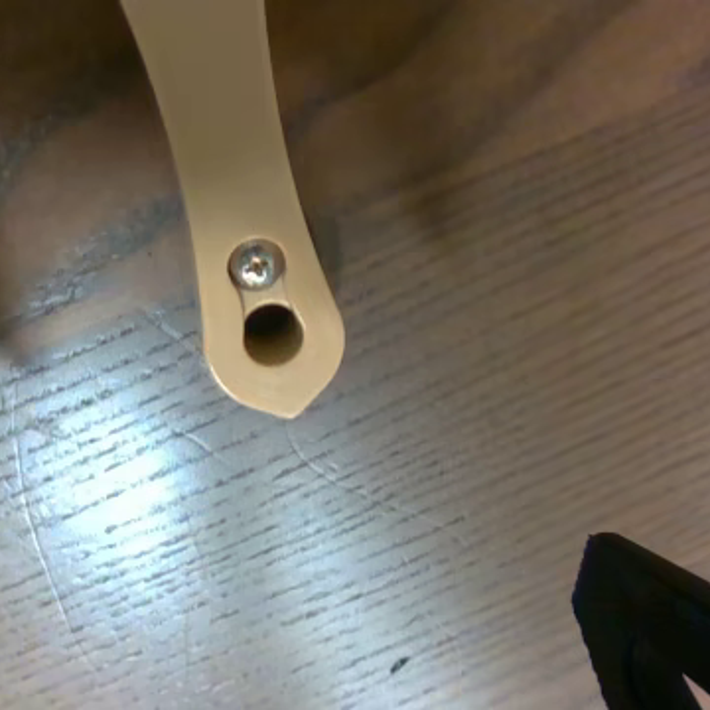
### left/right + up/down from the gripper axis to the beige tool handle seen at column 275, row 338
In the end effector's frame, pointing the fingers straight at the beige tool handle seen at column 275, row 338 calls for a shift of 0.001 meters right and 0.026 meters up.

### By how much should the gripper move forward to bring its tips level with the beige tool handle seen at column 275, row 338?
The axial distance from the jaws to the beige tool handle seen at column 275, row 338 is 0.033 meters.

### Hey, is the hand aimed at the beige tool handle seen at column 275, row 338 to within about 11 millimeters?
no

